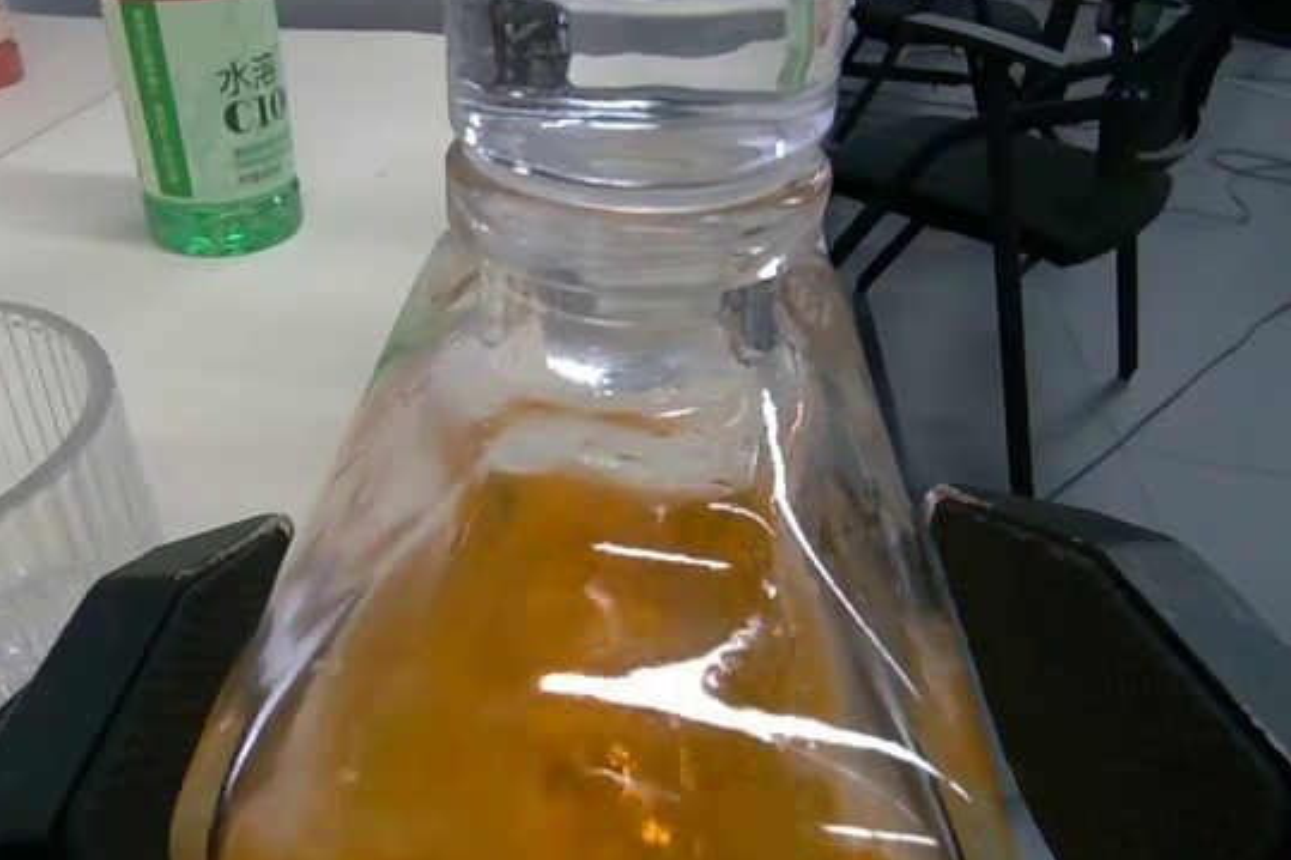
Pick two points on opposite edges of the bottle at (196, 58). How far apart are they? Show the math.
Real size ≈ 5.9 cm
Endpoints: (116, 68), (278, 48)
Size in the image = √((278 - 116)² + (68 - 48)²) = 163 px
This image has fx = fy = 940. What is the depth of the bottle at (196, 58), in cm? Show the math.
Distance = focal length · real size / size in the image = 940 · 5.9 / 163 = 34.0 cm
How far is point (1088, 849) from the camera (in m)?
0.072
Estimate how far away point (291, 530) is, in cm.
9.4
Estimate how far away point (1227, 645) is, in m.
0.063
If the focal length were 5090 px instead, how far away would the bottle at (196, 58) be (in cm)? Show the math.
Distance = focal length · real size / size in the image = 5090 · 5.9 / 163 = 184.2 cm
